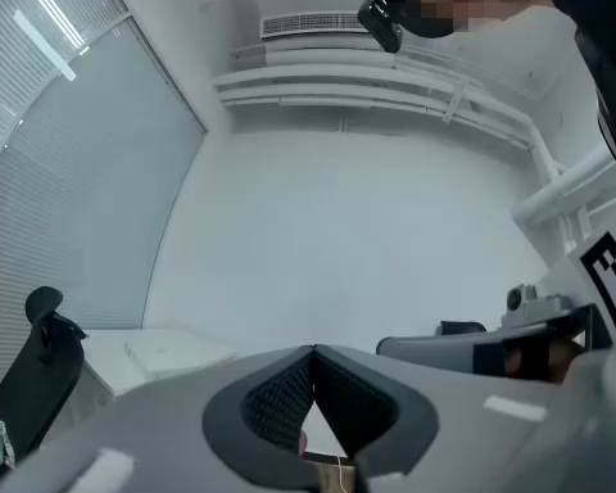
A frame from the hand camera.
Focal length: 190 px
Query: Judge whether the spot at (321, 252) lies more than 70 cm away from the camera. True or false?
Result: True.
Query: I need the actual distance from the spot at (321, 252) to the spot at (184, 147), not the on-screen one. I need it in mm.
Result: 1277 mm.
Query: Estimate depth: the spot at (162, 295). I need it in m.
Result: 1.198 m.
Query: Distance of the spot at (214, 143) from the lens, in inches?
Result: 60.4 in.
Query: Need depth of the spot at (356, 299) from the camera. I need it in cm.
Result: 118.7 cm.
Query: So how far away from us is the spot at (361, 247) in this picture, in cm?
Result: 127.4 cm.
